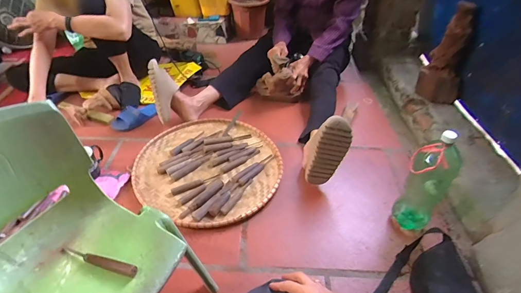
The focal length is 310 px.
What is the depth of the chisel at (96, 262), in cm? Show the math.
Edge pixels: (62, 249), (137, 272)
Actual span ≈ 14.4 cm
Span in the image = sqrt((137 - 62)^2 + (272 - 249)^2) = 78 px
Distance = focal length * actual span / span in the image = 310 * 14.4 / 78 = 57.2 cm
